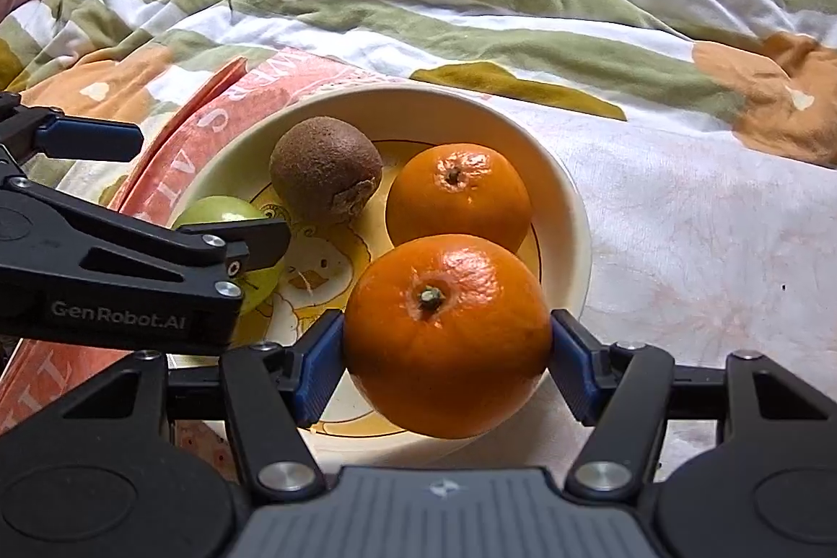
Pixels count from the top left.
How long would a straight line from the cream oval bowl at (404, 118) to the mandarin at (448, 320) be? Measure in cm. 19.8 cm
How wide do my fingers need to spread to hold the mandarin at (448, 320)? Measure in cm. 4.8 cm
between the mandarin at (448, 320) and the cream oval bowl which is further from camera the cream oval bowl
